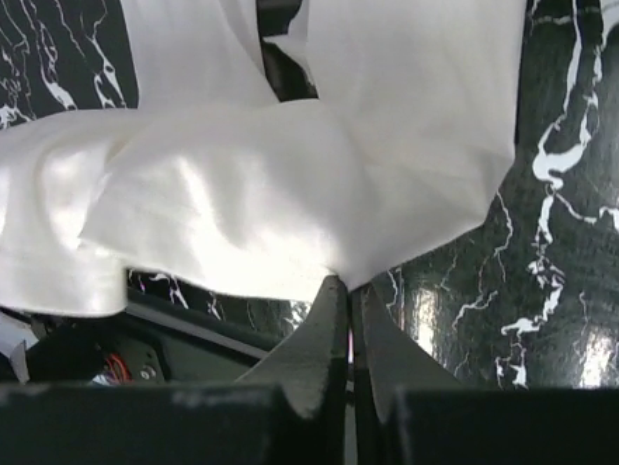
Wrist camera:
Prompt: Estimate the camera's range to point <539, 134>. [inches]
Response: ~9.6in.

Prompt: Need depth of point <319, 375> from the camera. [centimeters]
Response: ~8.2cm.

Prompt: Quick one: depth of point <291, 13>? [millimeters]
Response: ~276mm.

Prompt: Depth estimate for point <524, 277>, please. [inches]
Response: ~11.3in.

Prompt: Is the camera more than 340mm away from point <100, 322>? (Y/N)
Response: Y.

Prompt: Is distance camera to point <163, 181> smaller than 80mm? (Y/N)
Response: N.

